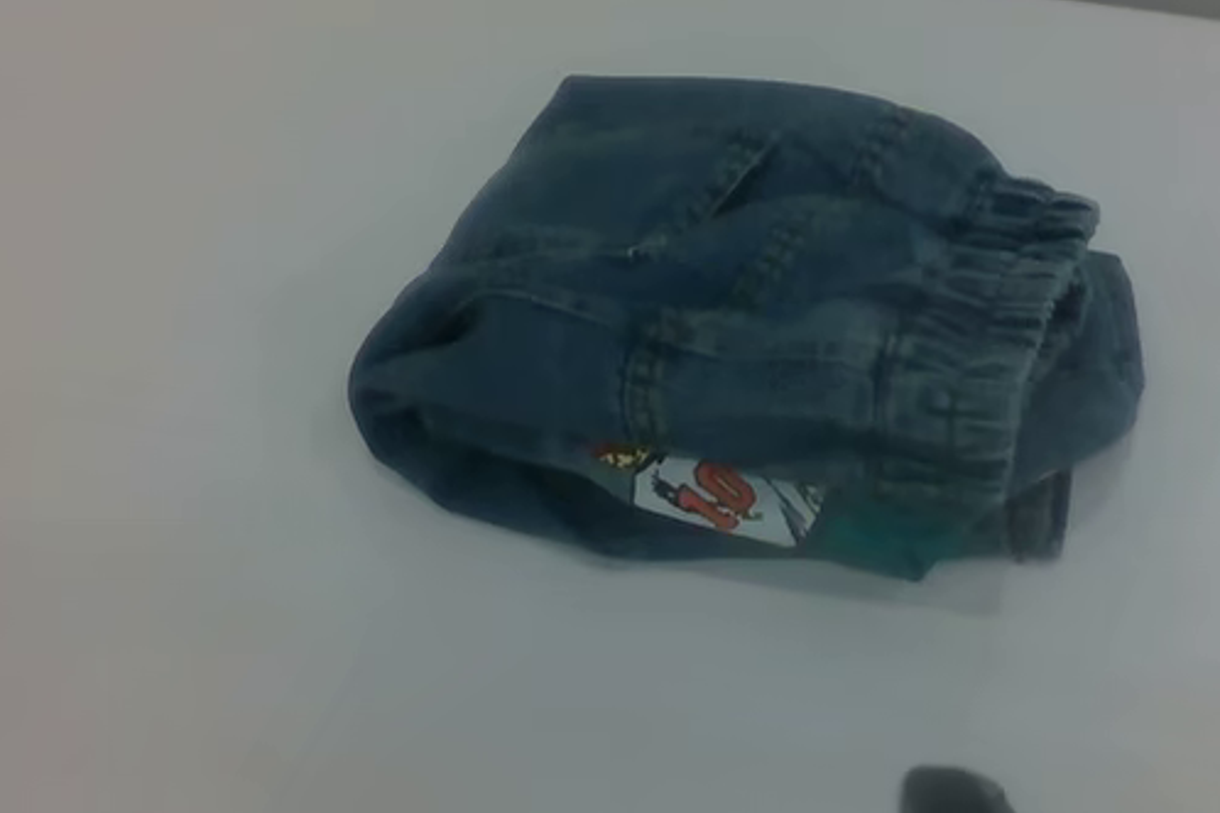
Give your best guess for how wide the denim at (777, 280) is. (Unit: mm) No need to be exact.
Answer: Approximately 267 mm.
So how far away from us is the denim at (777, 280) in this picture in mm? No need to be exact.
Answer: Somewhere near 507 mm.
